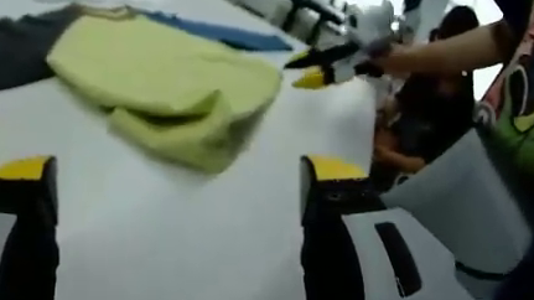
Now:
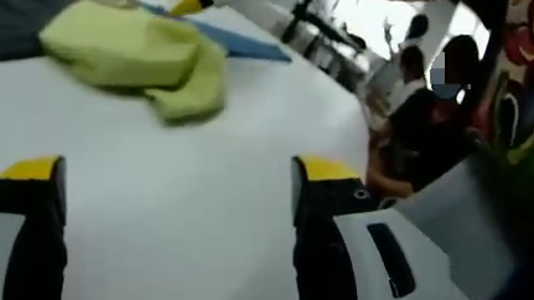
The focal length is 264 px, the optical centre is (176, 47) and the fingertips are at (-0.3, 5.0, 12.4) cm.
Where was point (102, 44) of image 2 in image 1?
[106, 59]
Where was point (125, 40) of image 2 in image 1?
[128, 52]
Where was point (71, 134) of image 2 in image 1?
[78, 154]
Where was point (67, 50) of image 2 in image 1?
[73, 70]
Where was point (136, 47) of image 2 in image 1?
[140, 59]
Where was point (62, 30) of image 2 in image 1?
[67, 50]
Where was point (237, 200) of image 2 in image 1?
[245, 199]
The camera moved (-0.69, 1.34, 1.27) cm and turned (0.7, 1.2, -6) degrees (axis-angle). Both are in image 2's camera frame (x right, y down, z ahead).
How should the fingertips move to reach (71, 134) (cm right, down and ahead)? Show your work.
Match in image 1: (78, 154)
Lens distortion: too large to triangulate
Depth by eye ≈ 17.4 cm
Right of the camera ≈ -7.7 cm
Down from the camera ≈ 6.3 cm
From the fingertips = (right, down, depth) - fingertips = (-7.7, 6.3, 17.4) - (-0.3, 5.0, 12.4) = (-7.4, 1.3, 5.0) cm
Between the fingers? no
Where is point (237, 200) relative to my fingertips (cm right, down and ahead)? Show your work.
Match in image 1: (245, 199)
Lens distortion: noticeable, but triangulation still works here
Corrected for the turn = (245, 199) rotated by (-0.7, -1.2, 6) degrees = (223, 209)
Disparity in x = 223 - 237 = -14 px
Pixels from centre = 223 - 176 = 47 px
Depth = (focal length · move right - pixels from centre · move ahead) / disparity = (264 · (-0.69) - 47 · 1.27) / (-14) = (-182.16 - 59.69) / (-14) = -241.85 / (-14) = 17.3 cm
Right of the camera ≈ 4.6 cm
Down from the camera ≈ 11.6 cm
From the fingertips = (right, down, depth) - fingertips = (4.6, 11.6, 17.3) - (-0.3, 5.0, 12.4) = (4.9, 6.6, 4.9) cm
Between the fingers? no
